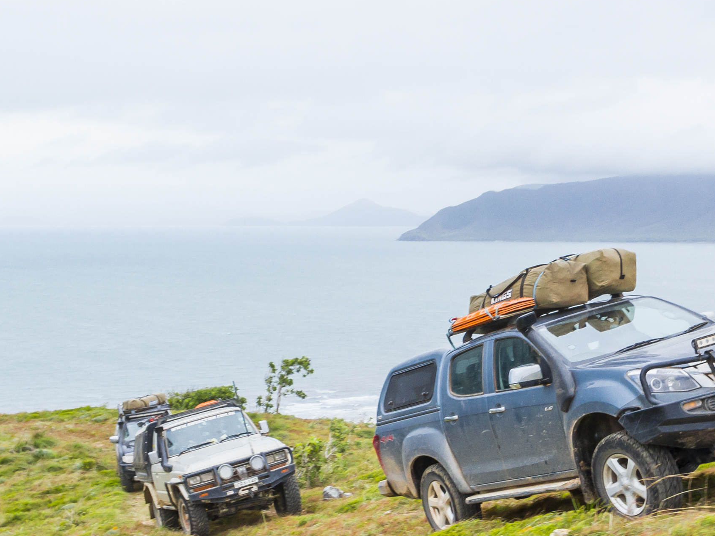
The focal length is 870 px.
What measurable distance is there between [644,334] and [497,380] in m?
1.45

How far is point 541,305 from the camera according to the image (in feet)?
27.1

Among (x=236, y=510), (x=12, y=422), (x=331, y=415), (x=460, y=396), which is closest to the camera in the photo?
(x=460, y=396)

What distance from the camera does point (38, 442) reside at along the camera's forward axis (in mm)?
28478

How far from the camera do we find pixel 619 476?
7219mm

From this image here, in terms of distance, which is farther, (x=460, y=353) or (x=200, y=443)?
(x=200, y=443)

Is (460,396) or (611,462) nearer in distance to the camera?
(611,462)

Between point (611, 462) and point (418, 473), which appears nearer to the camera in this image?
point (611, 462)

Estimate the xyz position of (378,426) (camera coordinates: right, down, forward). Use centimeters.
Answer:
(26, 193, 1040)

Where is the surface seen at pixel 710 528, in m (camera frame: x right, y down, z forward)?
(2.53, 1.87, 6.13)

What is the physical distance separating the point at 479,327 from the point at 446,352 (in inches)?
25.3

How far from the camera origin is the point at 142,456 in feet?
56.6

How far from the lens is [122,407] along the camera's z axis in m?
23.4

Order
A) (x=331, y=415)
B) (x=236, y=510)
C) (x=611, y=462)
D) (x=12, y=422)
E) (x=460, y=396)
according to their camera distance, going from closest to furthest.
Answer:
(x=611, y=462), (x=460, y=396), (x=236, y=510), (x=12, y=422), (x=331, y=415)

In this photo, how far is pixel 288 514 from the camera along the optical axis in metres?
15.5

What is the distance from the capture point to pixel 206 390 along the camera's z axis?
130 feet

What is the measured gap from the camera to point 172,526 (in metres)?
16.4

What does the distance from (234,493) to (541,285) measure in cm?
824

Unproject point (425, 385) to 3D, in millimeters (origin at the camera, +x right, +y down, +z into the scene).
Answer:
(755, 1312, 9542)

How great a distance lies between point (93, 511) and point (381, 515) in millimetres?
9780

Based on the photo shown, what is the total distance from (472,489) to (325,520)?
5614 mm

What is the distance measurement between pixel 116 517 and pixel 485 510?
11.5 meters

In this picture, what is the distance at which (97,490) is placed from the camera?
75.3 ft
